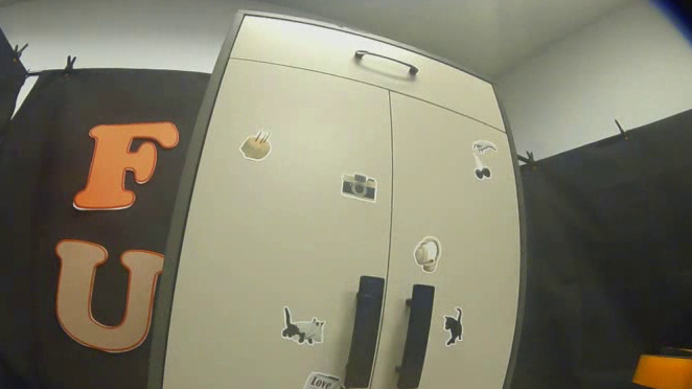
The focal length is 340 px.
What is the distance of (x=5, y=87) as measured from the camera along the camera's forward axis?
555mm

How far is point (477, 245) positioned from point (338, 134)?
0.906ft

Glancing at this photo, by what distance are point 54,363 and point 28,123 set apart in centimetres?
82.0

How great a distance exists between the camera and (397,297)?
40.5 cm

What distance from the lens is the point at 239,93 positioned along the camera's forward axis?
0.455 meters

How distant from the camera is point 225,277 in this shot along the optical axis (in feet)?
1.132

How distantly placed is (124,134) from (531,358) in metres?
1.325

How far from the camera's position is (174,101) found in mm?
931

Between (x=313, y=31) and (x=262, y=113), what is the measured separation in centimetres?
25.8

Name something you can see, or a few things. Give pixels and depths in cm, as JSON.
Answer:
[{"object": "cabinet", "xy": [327, 291], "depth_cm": 37.8}]

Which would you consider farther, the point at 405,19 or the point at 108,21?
the point at 405,19

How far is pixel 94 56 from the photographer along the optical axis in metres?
0.880

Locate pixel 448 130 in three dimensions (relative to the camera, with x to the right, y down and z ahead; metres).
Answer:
(0.183, -0.131, 0.560)

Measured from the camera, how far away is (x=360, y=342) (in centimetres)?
33.7

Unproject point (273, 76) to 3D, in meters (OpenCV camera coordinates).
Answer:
(-0.101, -0.212, 0.488)

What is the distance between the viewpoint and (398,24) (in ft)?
4.908

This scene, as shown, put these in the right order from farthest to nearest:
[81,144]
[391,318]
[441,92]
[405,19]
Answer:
[405,19], [81,144], [441,92], [391,318]

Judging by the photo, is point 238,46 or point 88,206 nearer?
point 238,46
